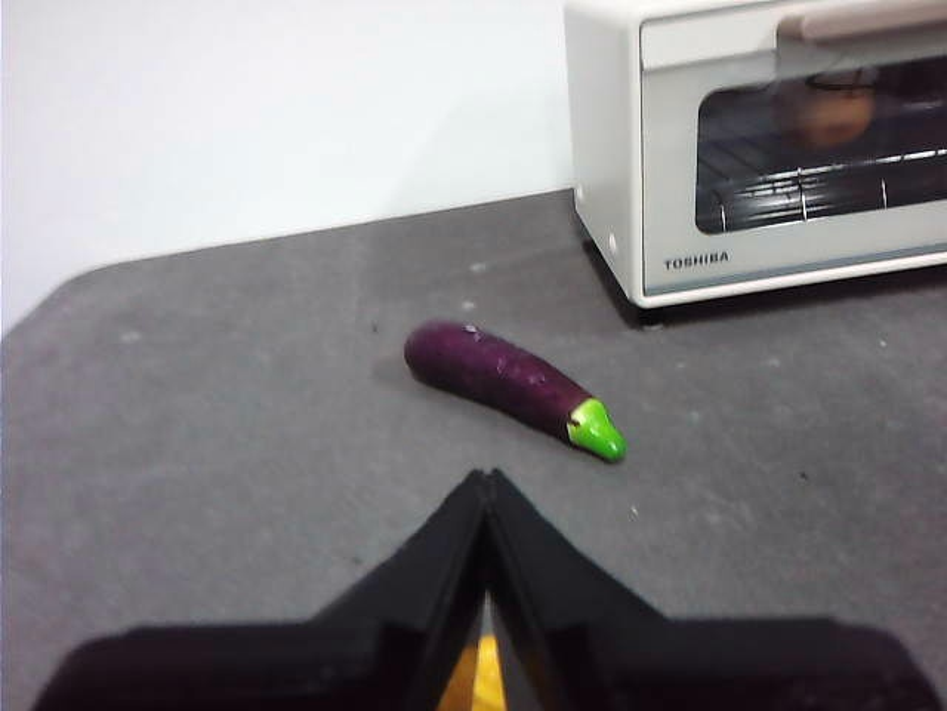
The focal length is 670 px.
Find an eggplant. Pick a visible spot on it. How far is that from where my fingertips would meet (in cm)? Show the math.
Where the fingertips would meet: pixel (490, 518), depth ~ 12.3 cm
Eggplant: pixel (511, 384), depth ~ 37.9 cm
Ahead = object depth - fingertip depth = 37.9 - 12.3 = 25.6 cm
Right of the fingertips ~ 1.4 cm
Down from the fingertips ~ -1.4 cm
Distance = sqrt(ahead**2 + right**2 + down**2) = sqrt(25.6**2 + 1.4**2 + (-1.4)**2) = 25.7 cm
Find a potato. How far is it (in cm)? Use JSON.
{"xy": [836, 111], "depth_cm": 38.8}
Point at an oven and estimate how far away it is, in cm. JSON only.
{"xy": [608, 147], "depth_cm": 44.8}
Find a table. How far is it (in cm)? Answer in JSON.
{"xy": [222, 399], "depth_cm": 46.0}
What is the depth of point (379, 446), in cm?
39.0
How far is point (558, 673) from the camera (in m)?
0.066
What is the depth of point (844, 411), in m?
0.364
